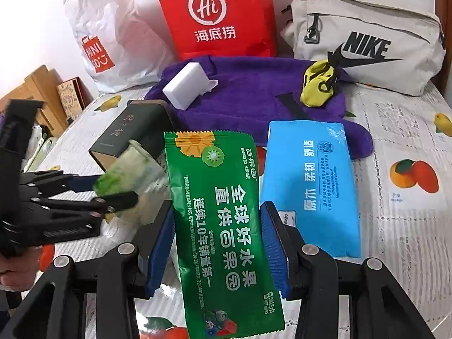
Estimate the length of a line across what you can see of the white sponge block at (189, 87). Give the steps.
Actual span ≈ 5.6 cm
Edges: (177, 74), (198, 96)
Span in pixels = √((198 - 177)² + (96 - 74)²) = 30 px
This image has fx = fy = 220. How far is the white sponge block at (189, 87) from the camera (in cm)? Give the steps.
Depth = focal length × actual span / span in pixels = 220 × 5.6 / 30 = 41.1 cm
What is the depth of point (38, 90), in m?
0.732
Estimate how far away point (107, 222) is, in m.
0.262
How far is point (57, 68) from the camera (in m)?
0.771
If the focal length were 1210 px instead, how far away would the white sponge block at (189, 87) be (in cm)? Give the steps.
Depth = focal length × actual span / span in pixels = 1210 × 5.6 / 30 = 225.9 cm
